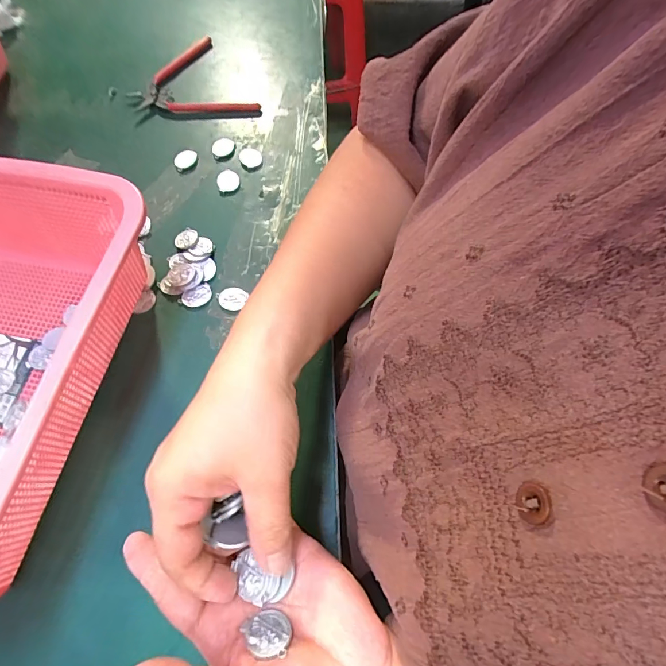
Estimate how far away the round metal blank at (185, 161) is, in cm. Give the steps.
Opposite edges: (173, 160), (197, 160)
Actual size: about 2.5 cm
Size in the image = 197 - 173 = 24 px
Focal length: about 390 px
Depth = focal length * actual size / size in the image = 390 * 2.5 / 24 = 40.6 cm
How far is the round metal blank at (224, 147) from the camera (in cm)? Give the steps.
Opposite edges: (211, 148), (234, 148)
Actual size: about 2.5 cm
Size in the image = 234 - 211 = 23 px
Depth = focal length * actual size / size in the image = 390 * 2.5 / 23 = 42.4 cm
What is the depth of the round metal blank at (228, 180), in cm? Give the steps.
Opposite edges: (228, 169), (228, 194)
Actual size: about 2.5 cm
Size in the image = 194 - 169 = 25 px
Depth = focal length * actual size / size in the image = 390 * 2.5 / 25 = 39.0 cm
